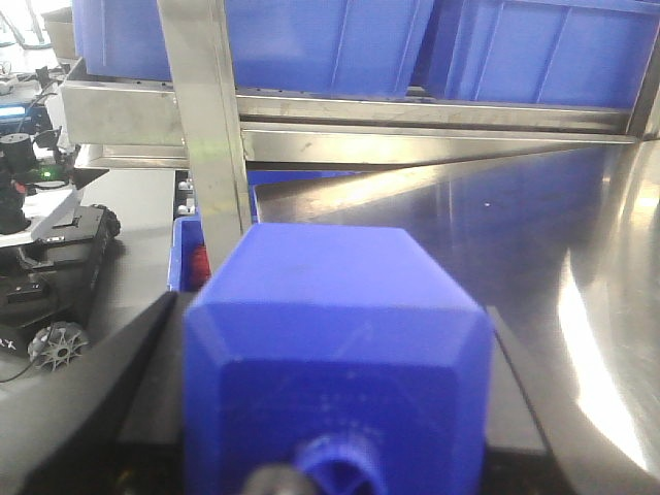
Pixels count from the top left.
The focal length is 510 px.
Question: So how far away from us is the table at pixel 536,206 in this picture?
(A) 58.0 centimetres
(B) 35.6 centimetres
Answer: A

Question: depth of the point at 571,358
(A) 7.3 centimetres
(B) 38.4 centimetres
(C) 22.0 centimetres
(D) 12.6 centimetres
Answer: B

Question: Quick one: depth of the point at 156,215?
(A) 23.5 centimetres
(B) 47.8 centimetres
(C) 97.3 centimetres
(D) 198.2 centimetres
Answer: D

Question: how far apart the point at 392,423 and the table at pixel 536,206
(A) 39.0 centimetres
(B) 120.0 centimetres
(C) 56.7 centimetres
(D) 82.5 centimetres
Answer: C

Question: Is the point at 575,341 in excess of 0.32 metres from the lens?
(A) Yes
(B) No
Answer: A

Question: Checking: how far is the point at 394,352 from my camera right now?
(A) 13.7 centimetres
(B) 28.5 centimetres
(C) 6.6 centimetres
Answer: C

